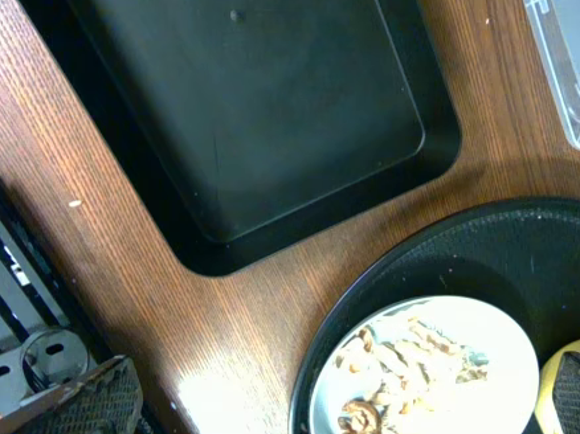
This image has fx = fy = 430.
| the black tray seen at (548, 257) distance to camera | 0.341 m |
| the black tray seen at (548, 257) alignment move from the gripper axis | 0.158 m to the right; 0.099 m down |
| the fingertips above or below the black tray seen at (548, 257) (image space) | below |
